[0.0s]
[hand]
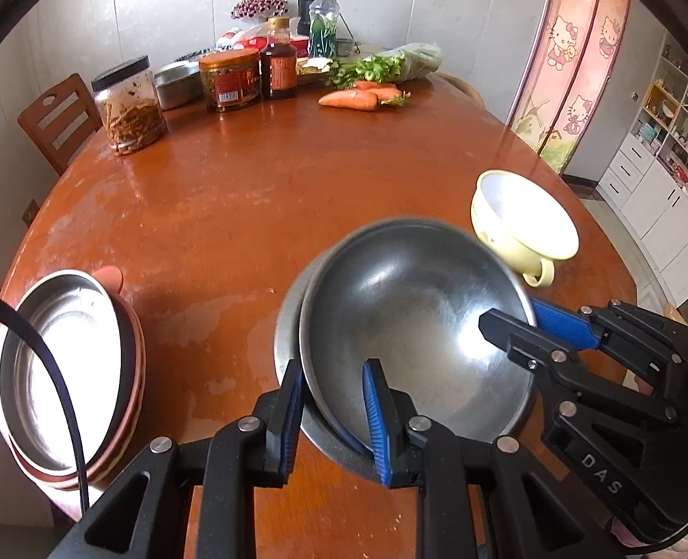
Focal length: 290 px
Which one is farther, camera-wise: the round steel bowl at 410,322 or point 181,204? point 181,204
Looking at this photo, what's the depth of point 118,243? 8.7 inches
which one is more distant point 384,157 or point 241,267 point 384,157
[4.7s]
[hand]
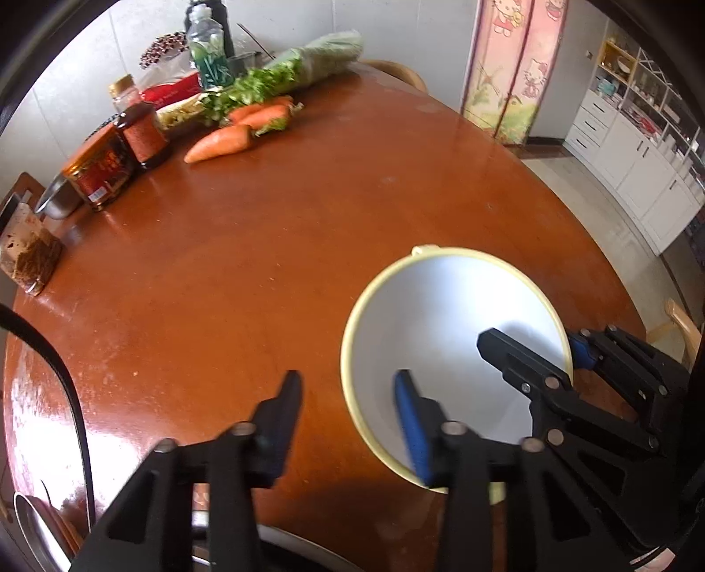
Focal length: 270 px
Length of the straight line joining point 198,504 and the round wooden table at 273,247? 7.3 inches
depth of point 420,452 2.9 inches
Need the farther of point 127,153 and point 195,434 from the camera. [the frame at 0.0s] point 127,153
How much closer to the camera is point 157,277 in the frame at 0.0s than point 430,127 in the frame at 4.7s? 3.0 inches
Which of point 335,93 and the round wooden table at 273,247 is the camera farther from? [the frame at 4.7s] point 335,93
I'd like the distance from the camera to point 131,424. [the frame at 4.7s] 5.2 inches
